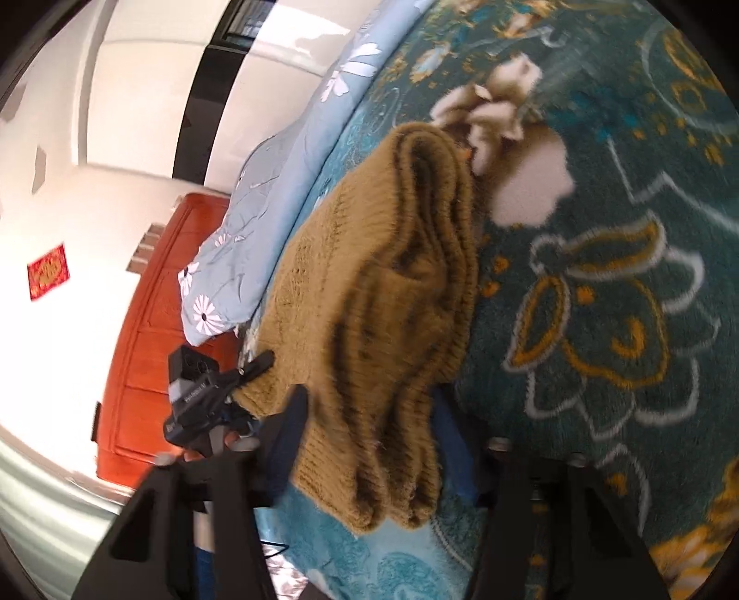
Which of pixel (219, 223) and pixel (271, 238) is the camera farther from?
I think pixel (219, 223).
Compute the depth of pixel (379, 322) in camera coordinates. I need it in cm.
Roughly 10.2 cm.
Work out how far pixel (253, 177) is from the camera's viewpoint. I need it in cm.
I'd estimate 107.5 cm.
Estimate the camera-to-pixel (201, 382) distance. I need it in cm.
About 25.8 cm.
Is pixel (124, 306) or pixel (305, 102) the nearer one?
Pixel (124, 306) is in front.
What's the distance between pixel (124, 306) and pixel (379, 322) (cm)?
It's about 152.0 cm.
